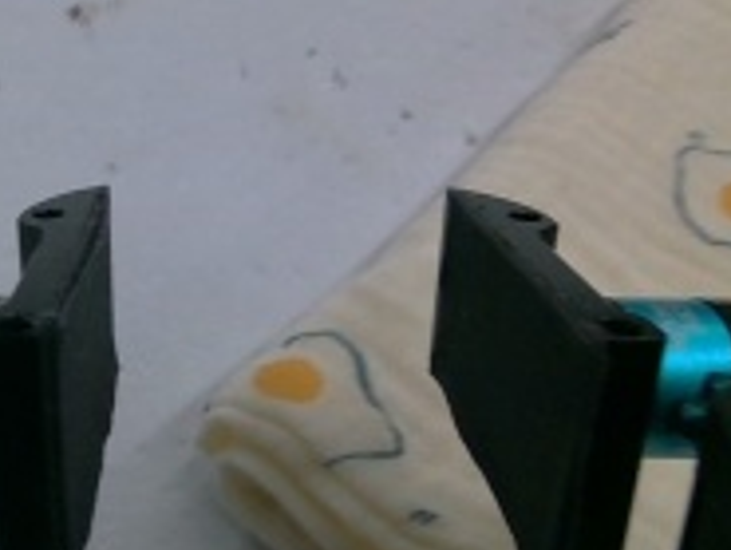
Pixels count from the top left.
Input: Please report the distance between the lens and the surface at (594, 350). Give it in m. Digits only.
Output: 0.076
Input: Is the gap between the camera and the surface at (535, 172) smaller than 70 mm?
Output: No.
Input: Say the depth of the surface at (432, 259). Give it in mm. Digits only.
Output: 142
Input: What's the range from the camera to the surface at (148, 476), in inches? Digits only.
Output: 5.1
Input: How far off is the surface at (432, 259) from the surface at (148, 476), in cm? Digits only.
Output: 5.6
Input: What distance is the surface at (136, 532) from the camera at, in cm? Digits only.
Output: 12.6
